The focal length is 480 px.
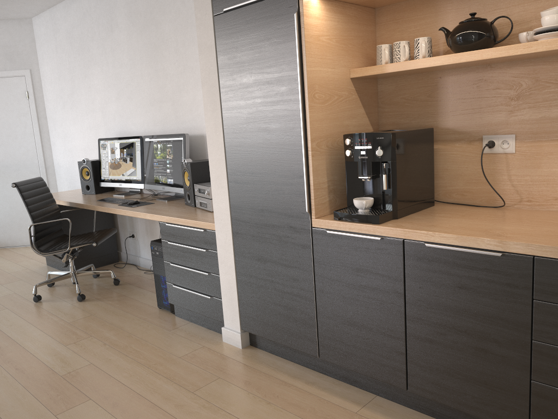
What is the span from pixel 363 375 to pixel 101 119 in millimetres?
3758

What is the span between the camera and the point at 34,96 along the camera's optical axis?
577 centimetres

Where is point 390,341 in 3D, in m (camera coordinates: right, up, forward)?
(0.50, -0.59, 2.15)

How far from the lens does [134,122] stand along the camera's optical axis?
4455 mm

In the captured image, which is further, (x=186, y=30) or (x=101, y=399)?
(x=186, y=30)

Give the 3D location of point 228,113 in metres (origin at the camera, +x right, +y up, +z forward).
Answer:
(-0.27, 0.52, 2.63)

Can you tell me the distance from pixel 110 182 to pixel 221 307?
86.2 inches

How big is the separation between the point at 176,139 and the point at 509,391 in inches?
113

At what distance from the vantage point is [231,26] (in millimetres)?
2498

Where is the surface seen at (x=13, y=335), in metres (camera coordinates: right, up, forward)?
(-1.84, -0.87, 3.34)

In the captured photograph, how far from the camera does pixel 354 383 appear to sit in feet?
7.90

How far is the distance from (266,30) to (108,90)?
112 inches

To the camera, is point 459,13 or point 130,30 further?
point 130,30

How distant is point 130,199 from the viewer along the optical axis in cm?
420

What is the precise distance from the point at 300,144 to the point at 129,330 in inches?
73.4

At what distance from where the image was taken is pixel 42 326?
3464 millimetres

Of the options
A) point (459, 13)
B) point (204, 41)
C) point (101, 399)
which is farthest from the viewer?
point (204, 41)

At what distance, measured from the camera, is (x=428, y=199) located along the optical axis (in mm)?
2390

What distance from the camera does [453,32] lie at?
82.1 inches

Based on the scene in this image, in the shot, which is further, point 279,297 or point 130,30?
point 130,30

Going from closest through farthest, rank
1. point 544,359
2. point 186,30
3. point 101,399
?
point 544,359 < point 101,399 < point 186,30

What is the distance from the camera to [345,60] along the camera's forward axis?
7.91 feet

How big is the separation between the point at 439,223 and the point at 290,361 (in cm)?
120
